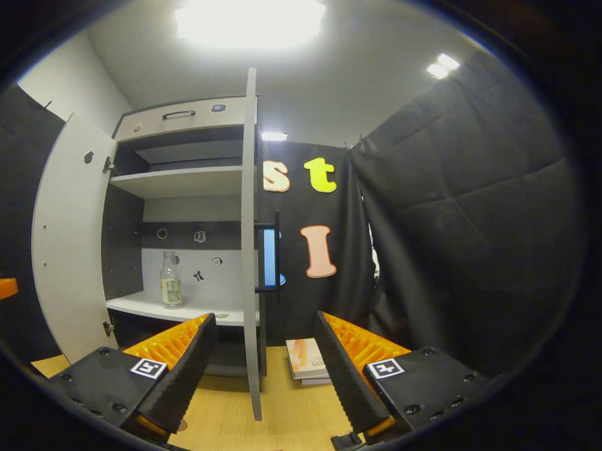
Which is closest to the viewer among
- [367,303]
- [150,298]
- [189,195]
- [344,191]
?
[150,298]

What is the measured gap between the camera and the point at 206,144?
2.121 ft

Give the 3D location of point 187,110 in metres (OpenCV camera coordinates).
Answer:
(-0.375, -0.464, 0.535)

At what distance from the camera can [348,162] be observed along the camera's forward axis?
1348mm

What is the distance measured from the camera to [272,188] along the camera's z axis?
1101 mm

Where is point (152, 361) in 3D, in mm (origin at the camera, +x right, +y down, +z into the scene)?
(-63, 70, 54)

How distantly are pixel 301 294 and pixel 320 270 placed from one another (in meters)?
0.175

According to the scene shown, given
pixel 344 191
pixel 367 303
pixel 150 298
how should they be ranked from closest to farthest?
pixel 150 298
pixel 367 303
pixel 344 191

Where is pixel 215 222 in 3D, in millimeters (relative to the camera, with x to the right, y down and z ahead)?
(-344, -14, 786)

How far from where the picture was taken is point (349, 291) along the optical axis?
1.064 metres

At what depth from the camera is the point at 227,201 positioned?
798 mm

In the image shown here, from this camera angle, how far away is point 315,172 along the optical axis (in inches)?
49.29

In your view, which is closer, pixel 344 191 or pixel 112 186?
pixel 112 186

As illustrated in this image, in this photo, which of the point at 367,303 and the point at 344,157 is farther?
the point at 344,157

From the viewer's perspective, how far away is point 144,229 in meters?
0.669

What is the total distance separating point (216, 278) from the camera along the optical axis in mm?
760

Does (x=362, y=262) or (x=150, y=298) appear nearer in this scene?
(x=150, y=298)

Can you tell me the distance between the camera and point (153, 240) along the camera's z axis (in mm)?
681

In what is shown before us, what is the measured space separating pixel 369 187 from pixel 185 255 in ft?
3.436

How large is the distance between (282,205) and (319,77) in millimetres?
1320

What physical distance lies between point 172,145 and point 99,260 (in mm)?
530

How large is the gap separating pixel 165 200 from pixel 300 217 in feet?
2.241

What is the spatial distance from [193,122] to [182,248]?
55.0 cm
